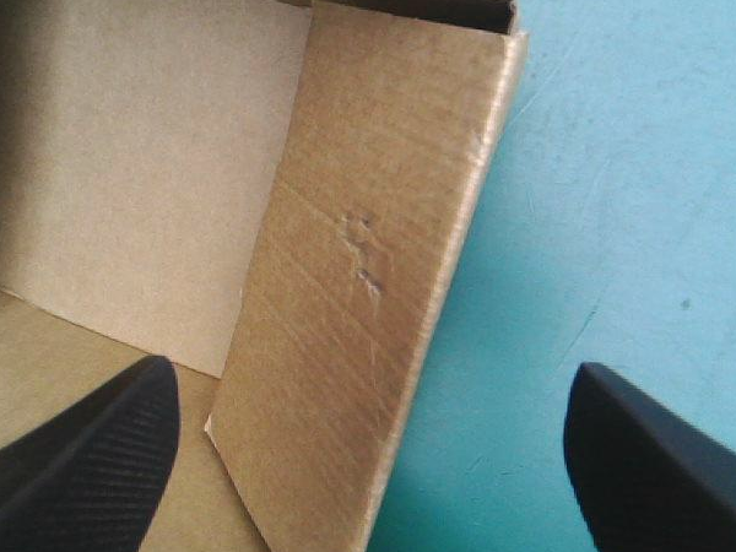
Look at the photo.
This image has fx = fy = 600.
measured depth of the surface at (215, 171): 292 mm.
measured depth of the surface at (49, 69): 303 mm.
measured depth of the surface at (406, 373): 164 mm.
